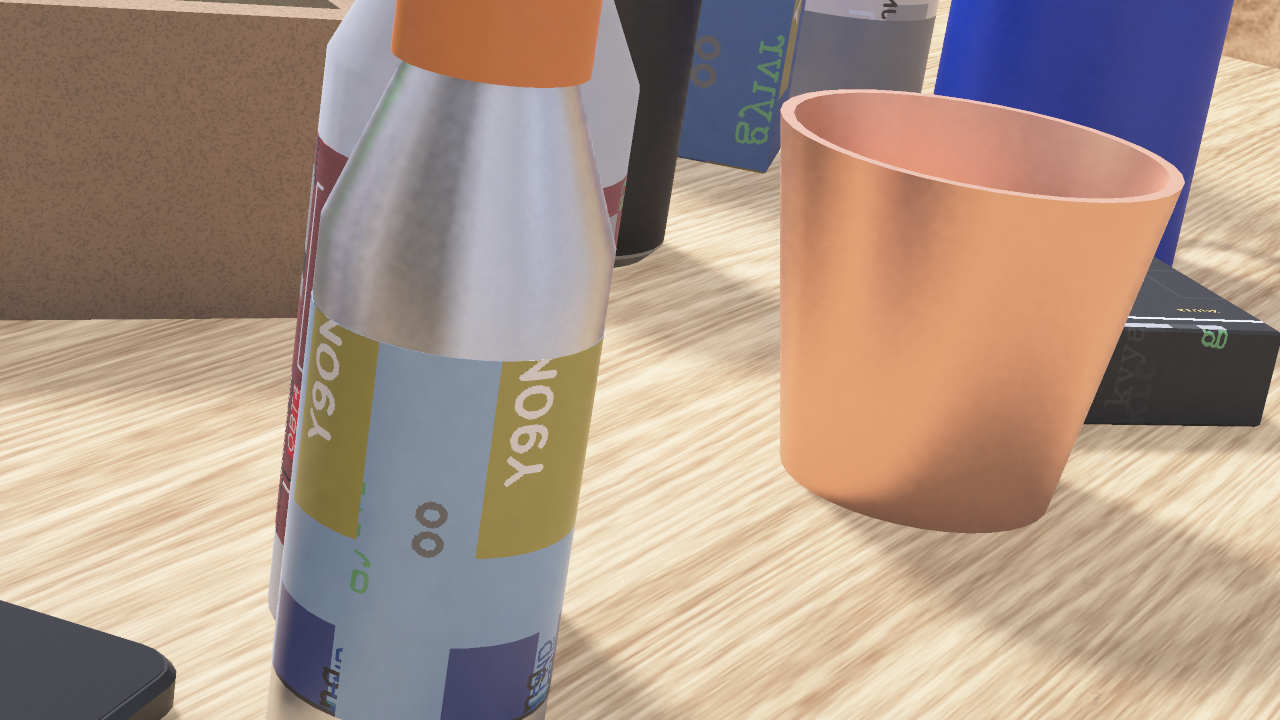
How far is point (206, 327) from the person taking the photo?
56.4 cm

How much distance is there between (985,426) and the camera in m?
0.499

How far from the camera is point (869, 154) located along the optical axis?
0.550 metres

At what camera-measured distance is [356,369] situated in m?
0.345

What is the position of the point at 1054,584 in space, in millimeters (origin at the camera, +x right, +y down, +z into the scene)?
(87, 47, 493)

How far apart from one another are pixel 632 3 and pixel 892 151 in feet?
0.352

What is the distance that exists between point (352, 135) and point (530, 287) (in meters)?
0.063

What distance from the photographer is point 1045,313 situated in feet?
1.601

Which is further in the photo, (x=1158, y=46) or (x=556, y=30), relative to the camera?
(x=1158, y=46)

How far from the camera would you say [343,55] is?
389mm

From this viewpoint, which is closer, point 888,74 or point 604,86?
point 604,86

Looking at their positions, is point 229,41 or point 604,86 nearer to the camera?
point 604,86

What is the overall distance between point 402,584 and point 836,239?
17.2 cm

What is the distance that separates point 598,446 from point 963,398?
0.279ft

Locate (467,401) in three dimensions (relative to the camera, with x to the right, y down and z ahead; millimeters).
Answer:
(-25, 6, 343)

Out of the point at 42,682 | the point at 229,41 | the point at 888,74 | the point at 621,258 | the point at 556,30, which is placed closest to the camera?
the point at 556,30

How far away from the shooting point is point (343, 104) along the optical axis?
1.274ft

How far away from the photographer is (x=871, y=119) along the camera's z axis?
54.9cm

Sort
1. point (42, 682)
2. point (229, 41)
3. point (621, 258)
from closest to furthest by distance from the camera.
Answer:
1. point (42, 682)
2. point (229, 41)
3. point (621, 258)

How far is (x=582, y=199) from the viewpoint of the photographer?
1.135 feet

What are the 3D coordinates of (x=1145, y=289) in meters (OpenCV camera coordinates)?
(0.134, -0.019, 0.623)

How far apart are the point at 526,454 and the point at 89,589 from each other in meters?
0.114

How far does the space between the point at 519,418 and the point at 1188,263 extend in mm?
461
